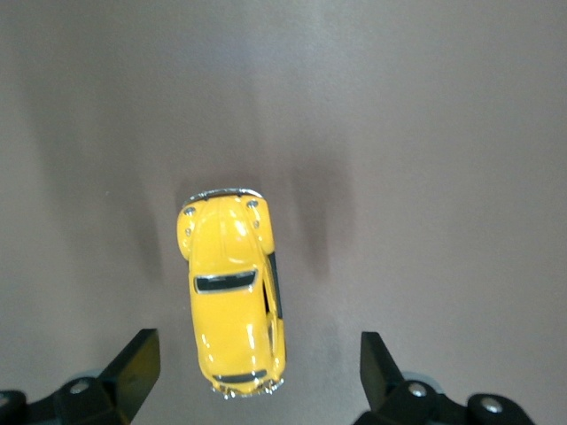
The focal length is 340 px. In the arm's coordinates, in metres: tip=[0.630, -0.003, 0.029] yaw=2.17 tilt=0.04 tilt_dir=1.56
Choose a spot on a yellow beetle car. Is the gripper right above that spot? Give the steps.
Yellow beetle car: at (233, 297)
Spot straight below the gripper: (263, 338)
Offset right in the image ~ -0.012 m
Offset up in the image ~ 0.024 m
Image right, in the arm's axes = (cos(yaw), sin(yaw)) = (cos(2.17), sin(2.17)) = (-0.564, 0.826)
Image up, in the arm's axes = (-sin(yaw), cos(yaw)) = (-0.826, -0.564)
Move = offset right * image right + offset up * image up = -0.012 * (-0.564, 0.826) + 0.024 * (-0.826, -0.564) = (-0.013, -0.023) m
Goal = tip + move = (0.630, -0.003) + (-0.013, -0.023) = (0.617, -0.026) m
Distance to move = sqrt((-0.013)**2 + (-0.023)**2) = 0.026 m
Lined up (within 0.02 m)? 0.026 >= 0.02, so no
